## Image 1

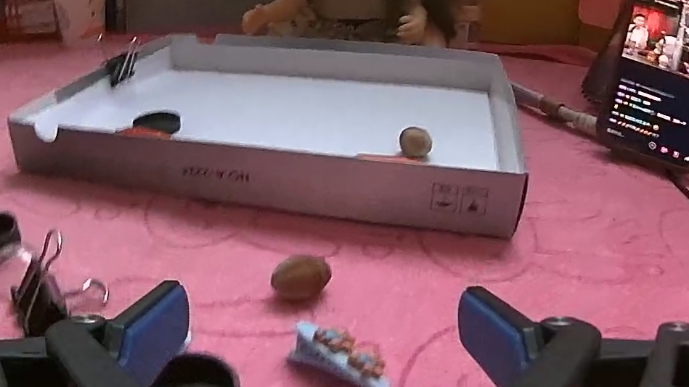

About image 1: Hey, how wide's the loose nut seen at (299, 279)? approximately 0.9 inches
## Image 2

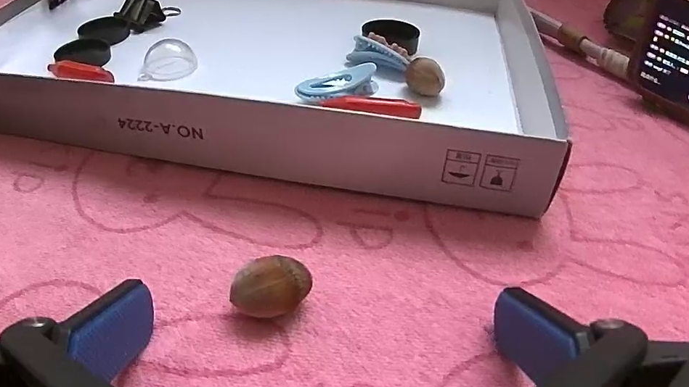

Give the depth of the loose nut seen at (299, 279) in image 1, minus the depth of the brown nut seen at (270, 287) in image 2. 2.3 inches
